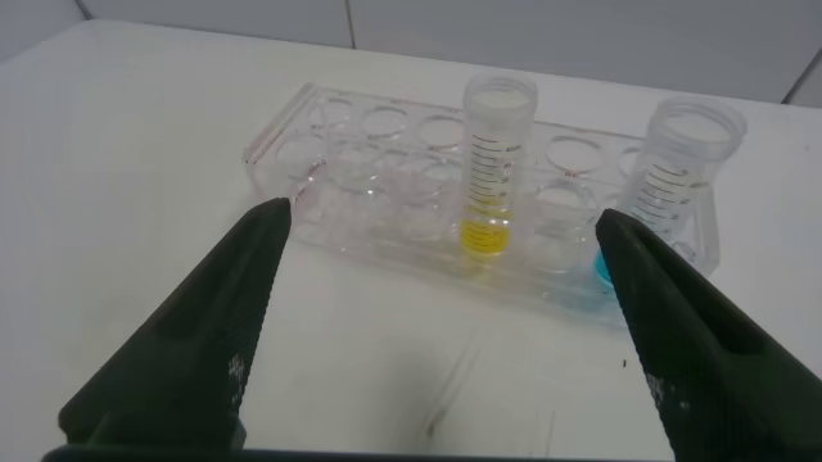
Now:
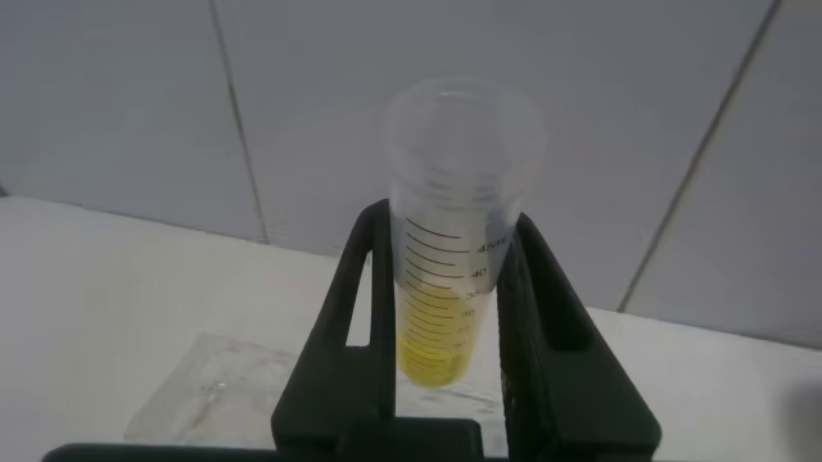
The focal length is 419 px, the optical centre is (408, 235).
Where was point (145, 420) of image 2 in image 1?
[253, 188]
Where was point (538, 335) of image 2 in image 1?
on the gripper
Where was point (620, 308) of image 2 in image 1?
[785, 100]
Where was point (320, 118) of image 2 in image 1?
out of view
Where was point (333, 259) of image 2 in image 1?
[429, 60]
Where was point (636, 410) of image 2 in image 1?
on the gripper
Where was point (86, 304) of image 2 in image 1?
[182, 100]
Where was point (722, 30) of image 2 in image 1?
out of view
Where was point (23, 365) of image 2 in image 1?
[134, 145]
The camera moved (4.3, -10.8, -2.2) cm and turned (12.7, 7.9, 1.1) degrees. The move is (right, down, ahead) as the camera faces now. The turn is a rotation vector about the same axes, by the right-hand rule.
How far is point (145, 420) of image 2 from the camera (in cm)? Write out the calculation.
Match in image 1: (253, 188)
Lens distortion: small
Corrected for the turn = (253, 188) rotated by (-12.7, -7.9, -1.1) degrees = (183, 285)
Disparity in y = 285 - 420 = -135 px
Pixels from centre = 285 - 235 = 50 px
Depth = (focal length * move down - pixels from centre * move ahead) / disparity = (419 * (-10.8) - 50 * (-2.2)) / (-135) = (-4525.2 - (-110)) / (-135) = -4415.2 / (-135) = 32.7 cm
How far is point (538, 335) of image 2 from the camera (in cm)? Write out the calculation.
Match in image 1: it moves with the camera, so can't triangulate
Depth by eye ≈ 8.1 cm
